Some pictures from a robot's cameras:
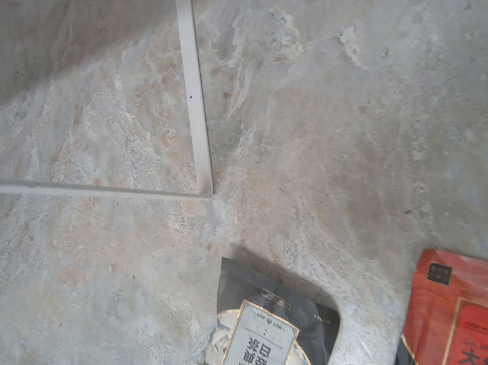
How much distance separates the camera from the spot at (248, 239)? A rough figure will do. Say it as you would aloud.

Eighteen centimetres.

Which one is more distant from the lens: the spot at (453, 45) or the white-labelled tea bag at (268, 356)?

The white-labelled tea bag at (268, 356).

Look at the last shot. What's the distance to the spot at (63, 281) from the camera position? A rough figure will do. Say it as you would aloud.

Twenty-seven centimetres.

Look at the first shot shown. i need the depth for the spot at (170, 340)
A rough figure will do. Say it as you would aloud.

Twenty-one centimetres.

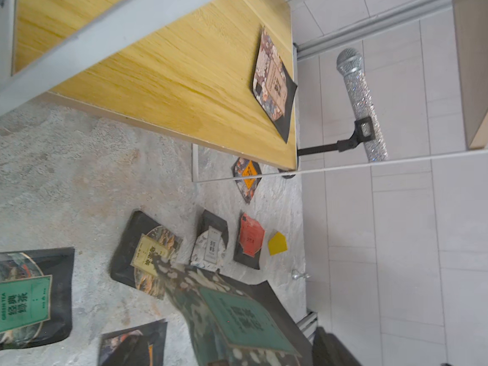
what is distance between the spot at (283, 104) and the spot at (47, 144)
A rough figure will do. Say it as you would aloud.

Twenty-three centimetres.

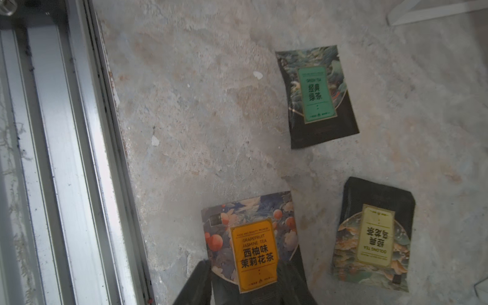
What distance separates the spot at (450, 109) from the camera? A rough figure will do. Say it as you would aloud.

Twenty-four centimetres.

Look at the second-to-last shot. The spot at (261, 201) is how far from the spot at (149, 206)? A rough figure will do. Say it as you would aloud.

Twenty-eight centimetres.

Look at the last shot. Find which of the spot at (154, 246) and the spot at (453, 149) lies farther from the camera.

The spot at (453, 149).

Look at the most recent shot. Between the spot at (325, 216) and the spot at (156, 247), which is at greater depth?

The spot at (325, 216).

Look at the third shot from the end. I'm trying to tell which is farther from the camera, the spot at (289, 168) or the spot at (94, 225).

The spot at (94, 225).

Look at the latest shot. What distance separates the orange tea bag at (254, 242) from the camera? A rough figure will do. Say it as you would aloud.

Eighteen centimetres.

